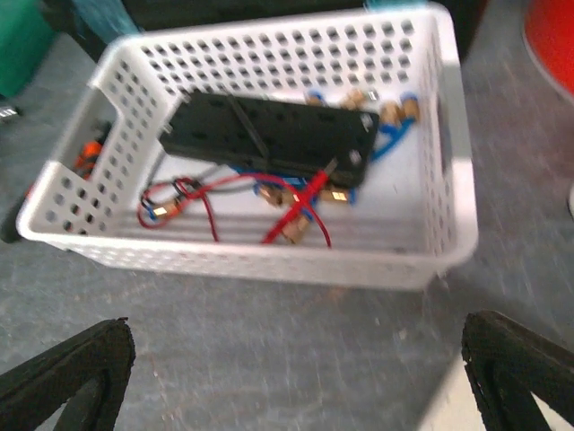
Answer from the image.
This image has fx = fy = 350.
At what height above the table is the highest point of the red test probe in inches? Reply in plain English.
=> Its top is 1.2 inches up.
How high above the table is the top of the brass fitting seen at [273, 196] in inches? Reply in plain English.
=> It reaches 0.6 inches.
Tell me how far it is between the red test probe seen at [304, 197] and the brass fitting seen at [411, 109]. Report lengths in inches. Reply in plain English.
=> They're about 5.0 inches apart.
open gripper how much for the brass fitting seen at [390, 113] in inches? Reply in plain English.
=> Approximately 0.8 inches.
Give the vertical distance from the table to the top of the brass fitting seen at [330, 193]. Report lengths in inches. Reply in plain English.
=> It reaches 0.6 inches.
